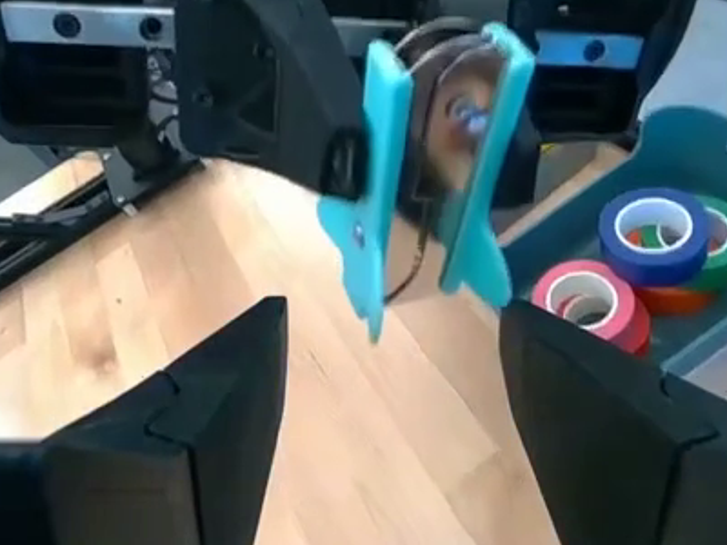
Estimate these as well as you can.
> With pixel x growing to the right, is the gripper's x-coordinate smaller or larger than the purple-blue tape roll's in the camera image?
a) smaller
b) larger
a)
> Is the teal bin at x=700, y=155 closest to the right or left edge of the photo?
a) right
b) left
a)
